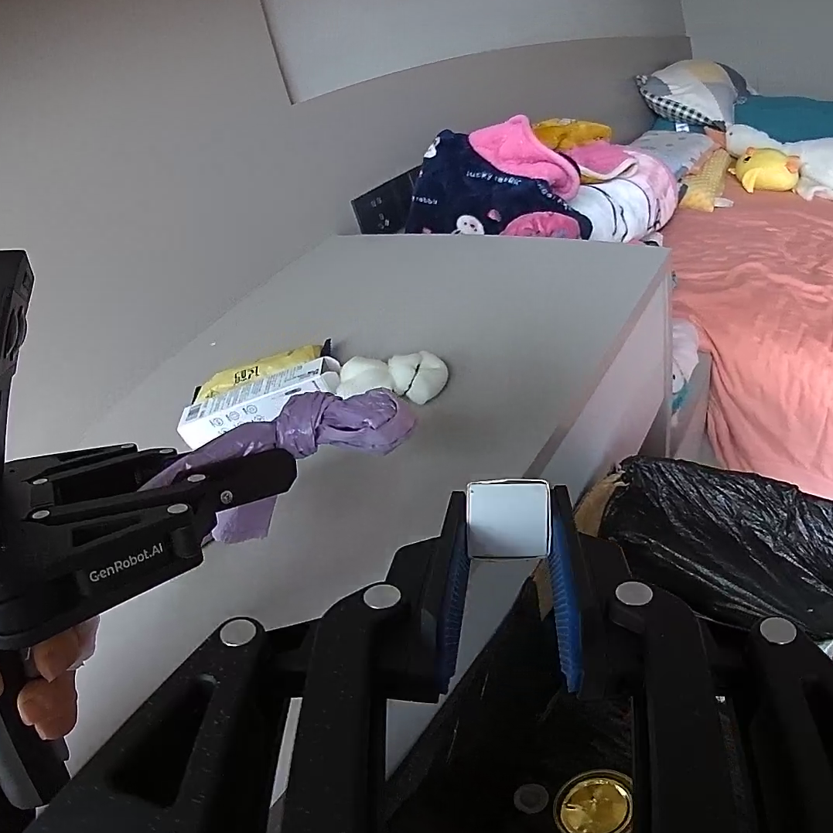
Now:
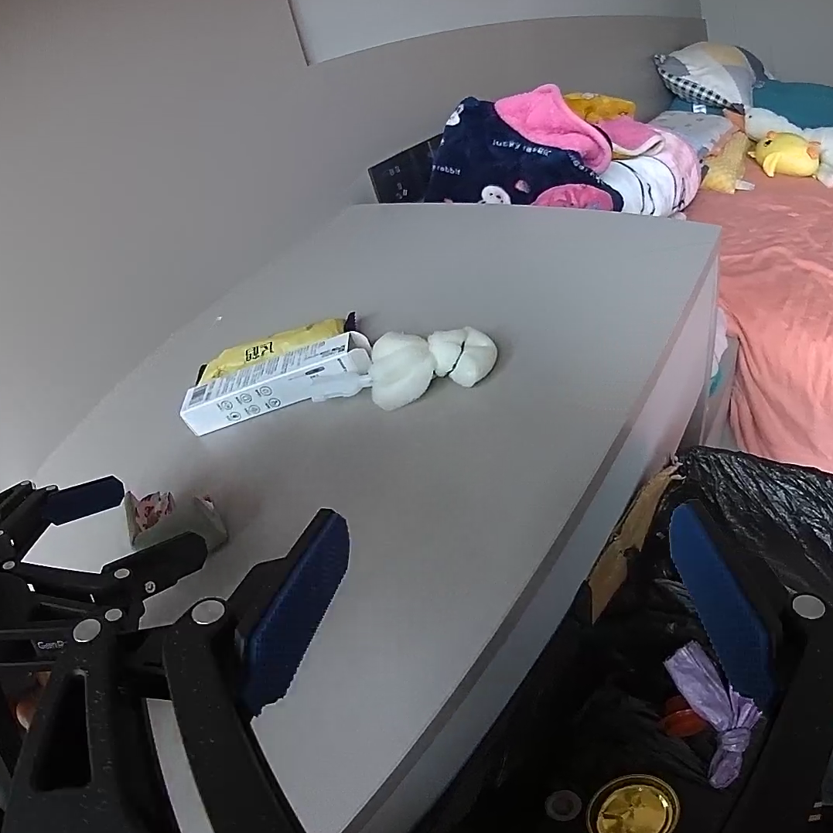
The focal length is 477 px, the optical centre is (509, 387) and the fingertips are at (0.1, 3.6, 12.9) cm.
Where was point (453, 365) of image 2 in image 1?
[409, 385]
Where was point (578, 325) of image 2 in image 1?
[523, 347]
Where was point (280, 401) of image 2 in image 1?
[263, 417]
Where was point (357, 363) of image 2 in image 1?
[329, 384]
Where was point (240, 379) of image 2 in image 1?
[230, 399]
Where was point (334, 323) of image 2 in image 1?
[312, 349]
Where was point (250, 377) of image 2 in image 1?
[238, 397]
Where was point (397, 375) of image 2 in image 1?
[360, 394]
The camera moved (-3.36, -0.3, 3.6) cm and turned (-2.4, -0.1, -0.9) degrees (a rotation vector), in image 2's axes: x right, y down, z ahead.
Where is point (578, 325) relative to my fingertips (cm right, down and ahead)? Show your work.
Match in image 1: (523, 347)
Lens distortion: small
Corrected for the turn = (523, 347) rotated by (2.4, 0.1, 0.9) degrees = (525, 327)
Parallax in x = 525 − 578 = -53 px
Pixels from centre = 525 − 509 = 16 px
Depth = (focal length × move right − pixels from centre × move ahead) / parallax = (477 × (-3.36) − 16 × 3.6) / (-53) = (-1602.72 − 57.6) / (-53) = -1660.32 / (-53) = 31.3 cm
Right of the camera = (x − centre x) × depth / focal length = (578 − 509) × 31.3 / 477 = 4.5 cm
Down from the camera = (y − centre y) × depth / focal length = (325 − 387) × 31.3 / 477 = -4.1 cm
Offset = (right, down, depth) − fingertips = (4.5, -4.1, 31.3) − (0.1, 3.6, 12.9) = (4.4, -7.7, 18.4) cm
Between the fingers? no
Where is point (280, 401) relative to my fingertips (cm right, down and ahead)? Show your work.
Match in image 1: (263, 417)
Lens distortion: too large to triangulate
Depth ≈ 29.6 cm
Right of the camera ≈ -15.5 cm
Down from the camera ≈ 0.9 cm
Offset = (right, down, depth) − fingertips = (-15.5, 0.9, 29.6) − (0.1, 3.6, 12.9) = (-15.6, -2.7, 16.7) cm
Between the fingers? no
